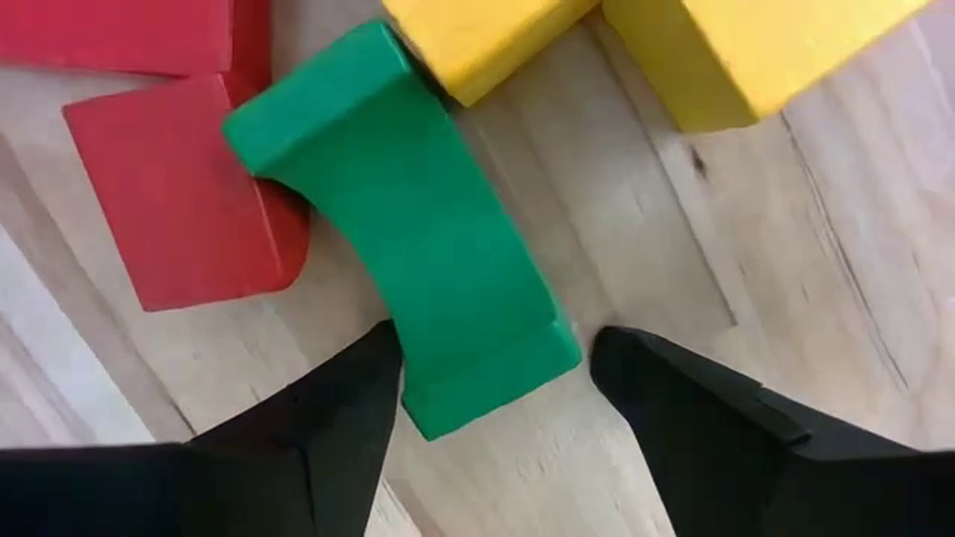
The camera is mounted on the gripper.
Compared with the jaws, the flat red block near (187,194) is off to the left.
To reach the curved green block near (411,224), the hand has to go left.
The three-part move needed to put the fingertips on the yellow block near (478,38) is 1.0 cm left, 6.2 cm up and 2.6 cm back.
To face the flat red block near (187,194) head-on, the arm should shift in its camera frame up.
